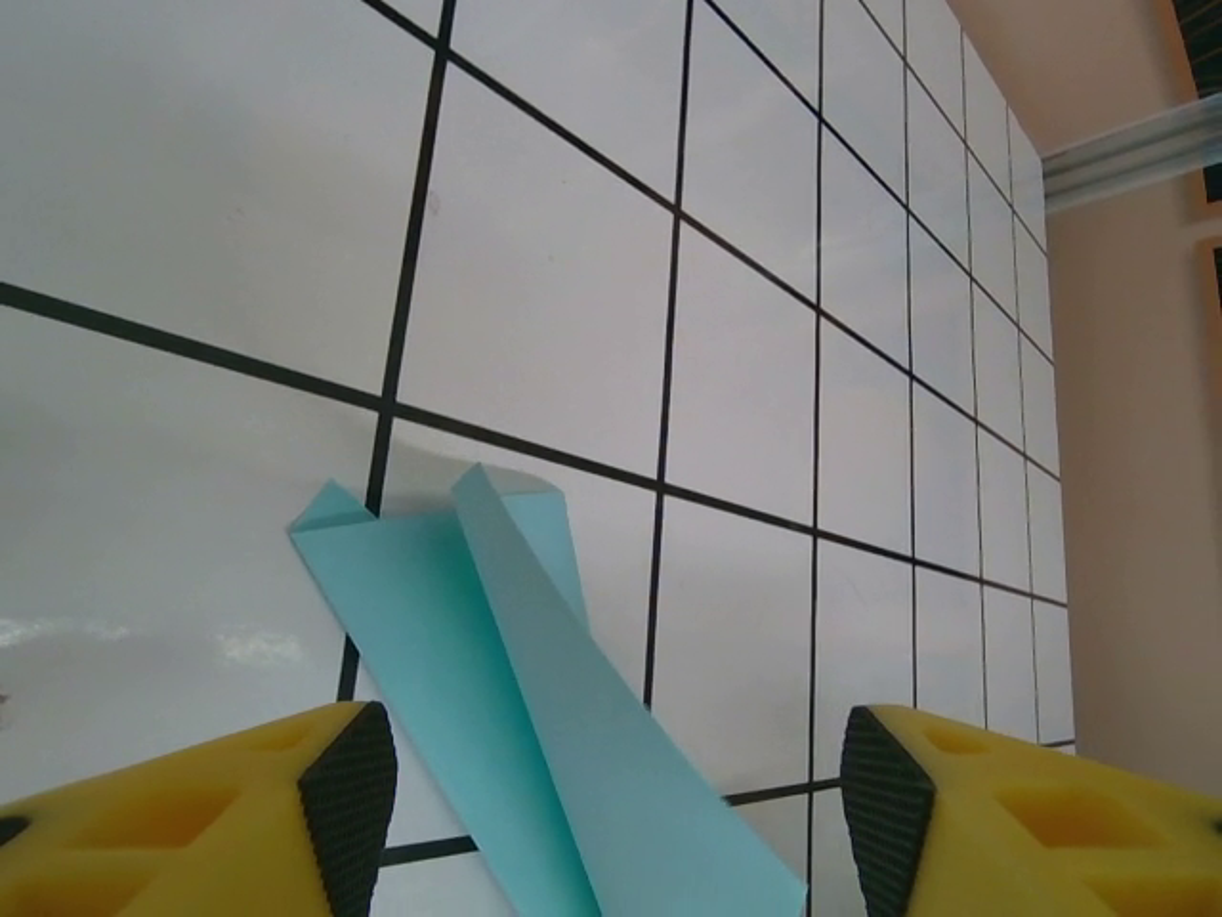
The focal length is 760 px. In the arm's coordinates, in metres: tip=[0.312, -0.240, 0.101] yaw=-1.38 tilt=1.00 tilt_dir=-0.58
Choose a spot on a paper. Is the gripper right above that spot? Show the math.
Paper: at (503, 715)
Where the gripper would land: (289, 683)
Error right in the image ≈ 0.056 m
Error up in the image ≈ -0.012 m
Image right, in the arm's axes = (cos(yaw), sin(yaw)) = (cos(-1.38), sin(-1.38)) = (0.190, -0.982)
Image up, in the arm's axes = (-sin(yaw), cos(yaw)) = (0.982, 0.190)
Move = error right × image right + error up × image up = 0.056 × (0.190, -0.982) + (-0.012) × (0.982, 0.190) = (-0.001, -0.057) m
Goal = tip + move = (0.312, -0.240) + (-0.001, -0.057) = (0.311, -0.297) m
Distance to move = √((-0.001)² + (-0.057)²) = 0.057 m
Lined up (within 0.02 m)? 0.057 ≥ 0.02, so no
